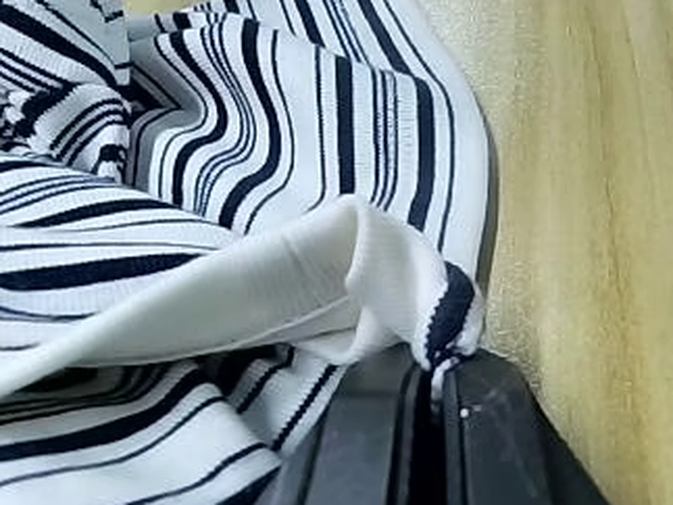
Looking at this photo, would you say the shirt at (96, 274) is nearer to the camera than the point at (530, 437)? No
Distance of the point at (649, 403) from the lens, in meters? About 0.088 m
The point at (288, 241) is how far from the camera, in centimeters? About 9.3 cm
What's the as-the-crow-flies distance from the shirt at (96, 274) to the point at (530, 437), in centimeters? About 7.0 cm
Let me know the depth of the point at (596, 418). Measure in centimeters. About 8.8 cm
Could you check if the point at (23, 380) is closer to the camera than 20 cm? Yes
